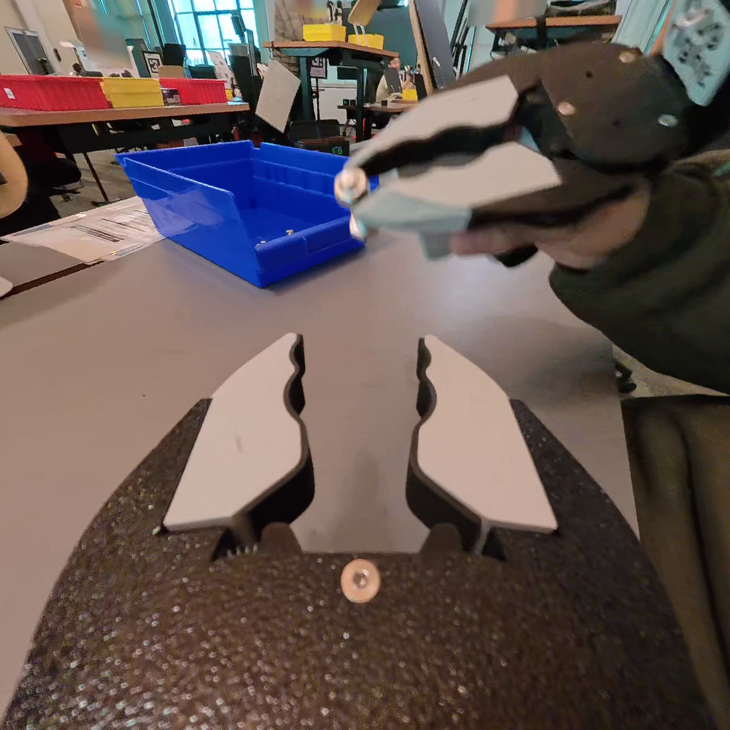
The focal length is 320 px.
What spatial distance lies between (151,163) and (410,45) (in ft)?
21.238

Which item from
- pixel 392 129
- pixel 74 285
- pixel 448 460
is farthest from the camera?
pixel 74 285

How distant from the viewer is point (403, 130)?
0.155 metres

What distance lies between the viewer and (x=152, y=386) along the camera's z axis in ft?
0.803

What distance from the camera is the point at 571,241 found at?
7.12 inches

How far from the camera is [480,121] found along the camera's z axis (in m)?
0.152

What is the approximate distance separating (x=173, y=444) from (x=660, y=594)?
9.9 centimetres

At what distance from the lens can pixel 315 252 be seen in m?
0.379

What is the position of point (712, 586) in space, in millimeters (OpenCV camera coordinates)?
(157, 100, 144)

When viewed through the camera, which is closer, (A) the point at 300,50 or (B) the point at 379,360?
(B) the point at 379,360

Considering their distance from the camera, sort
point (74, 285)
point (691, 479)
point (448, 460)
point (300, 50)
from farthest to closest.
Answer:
point (300, 50) > point (74, 285) > point (691, 479) > point (448, 460)

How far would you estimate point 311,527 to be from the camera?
17.0cm

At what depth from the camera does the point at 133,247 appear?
0.441 meters

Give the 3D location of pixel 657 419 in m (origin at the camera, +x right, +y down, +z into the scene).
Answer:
(0.206, 0.039, 0.224)

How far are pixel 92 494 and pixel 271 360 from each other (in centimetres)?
16.3

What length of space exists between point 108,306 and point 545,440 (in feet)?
1.342

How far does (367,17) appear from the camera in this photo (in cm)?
273.5

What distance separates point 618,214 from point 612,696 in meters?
0.205

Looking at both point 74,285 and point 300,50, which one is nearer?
point 74,285

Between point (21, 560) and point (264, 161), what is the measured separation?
57.4 cm

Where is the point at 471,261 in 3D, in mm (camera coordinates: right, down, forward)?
(143, -139, 427)

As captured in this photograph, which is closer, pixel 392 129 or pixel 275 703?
pixel 275 703

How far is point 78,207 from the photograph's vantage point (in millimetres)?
2735
